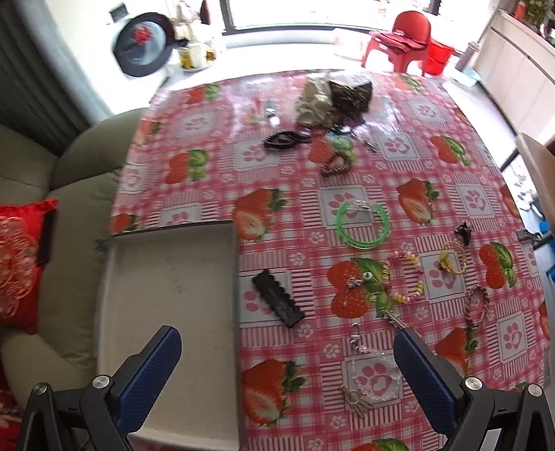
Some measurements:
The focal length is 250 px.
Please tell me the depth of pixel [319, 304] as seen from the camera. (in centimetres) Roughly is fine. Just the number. 30
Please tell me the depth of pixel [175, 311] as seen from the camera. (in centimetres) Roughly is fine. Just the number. 31
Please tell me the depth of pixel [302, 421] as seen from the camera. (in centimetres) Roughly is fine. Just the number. 24
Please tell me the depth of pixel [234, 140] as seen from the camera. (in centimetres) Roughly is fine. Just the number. 45
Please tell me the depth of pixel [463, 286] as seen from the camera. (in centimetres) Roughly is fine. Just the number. 29
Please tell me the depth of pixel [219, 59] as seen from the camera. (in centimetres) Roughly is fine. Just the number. 180
